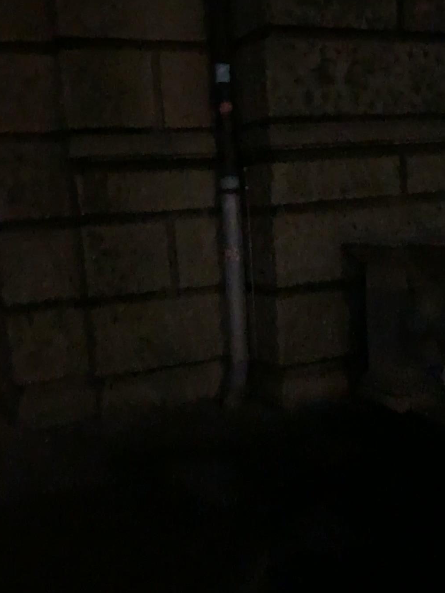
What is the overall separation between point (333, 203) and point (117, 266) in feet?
4.70

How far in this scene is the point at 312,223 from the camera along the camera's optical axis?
451cm

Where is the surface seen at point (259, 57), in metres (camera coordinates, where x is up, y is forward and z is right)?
(1.42, 4.28, 0.22)

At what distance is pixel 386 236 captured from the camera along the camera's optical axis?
4.68m

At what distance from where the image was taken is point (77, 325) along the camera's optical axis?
4.55m

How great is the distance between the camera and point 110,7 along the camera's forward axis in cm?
433

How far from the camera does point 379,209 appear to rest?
15.3 ft

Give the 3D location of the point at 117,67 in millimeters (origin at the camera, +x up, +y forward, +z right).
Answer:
(1387, 4397, -634)

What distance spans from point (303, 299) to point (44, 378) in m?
1.73

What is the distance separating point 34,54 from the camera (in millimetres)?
4279

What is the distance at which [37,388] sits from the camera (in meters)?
4.57

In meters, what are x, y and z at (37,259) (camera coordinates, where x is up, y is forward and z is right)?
(0.23, 4.43, -1.14)

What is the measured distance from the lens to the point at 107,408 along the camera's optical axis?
462 cm

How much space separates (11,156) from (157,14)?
1236 millimetres

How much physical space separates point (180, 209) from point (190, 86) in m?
0.76

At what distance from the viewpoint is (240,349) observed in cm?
481
